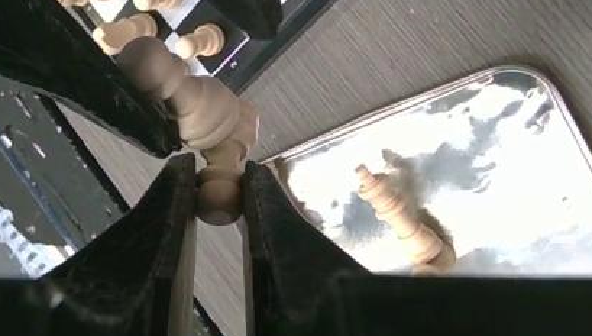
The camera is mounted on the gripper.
<question>Depth-wise, point [148, 277] or point [251, 190]: which comes first?</question>
<answer>point [148, 277]</answer>
<question>In this picture, how far from the camera is point [440, 136] in inches?</question>
<answer>about 11.9 inches</answer>
<question>What depth would a depth sensor at the camera report for point [332, 34] in inches?</question>
<answer>about 12.1 inches</answer>
